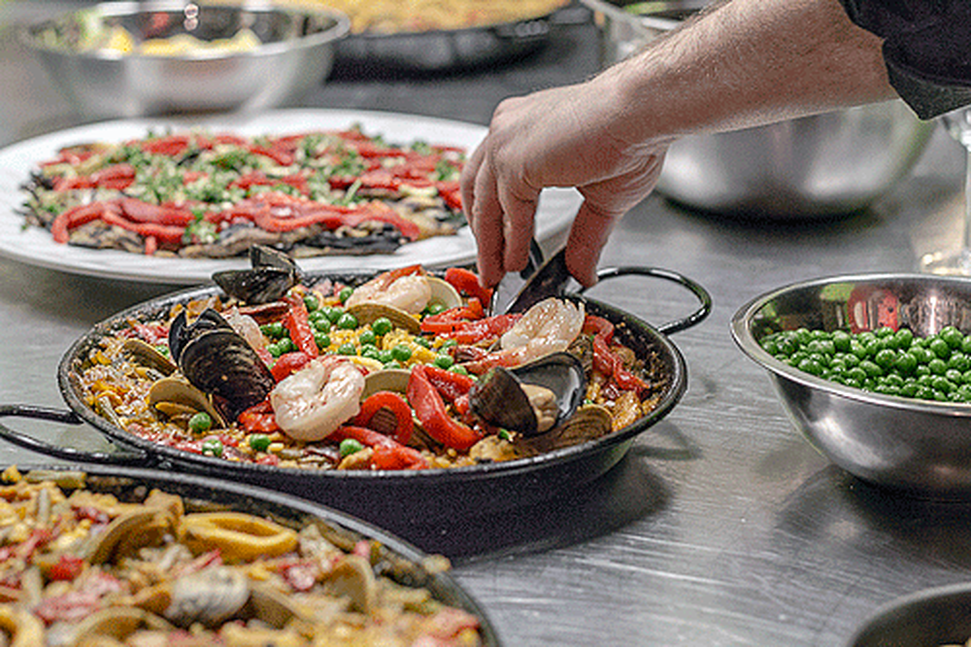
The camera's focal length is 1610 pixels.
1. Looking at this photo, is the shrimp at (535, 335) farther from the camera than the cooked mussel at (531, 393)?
Yes.
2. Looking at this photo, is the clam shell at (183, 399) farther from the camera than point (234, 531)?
Yes.
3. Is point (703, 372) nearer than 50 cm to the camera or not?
No.
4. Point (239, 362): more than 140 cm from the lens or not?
No.
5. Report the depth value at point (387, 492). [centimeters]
I'd say 78.1 cm.
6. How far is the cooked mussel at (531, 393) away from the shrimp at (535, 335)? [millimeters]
They're about 126 mm apart.
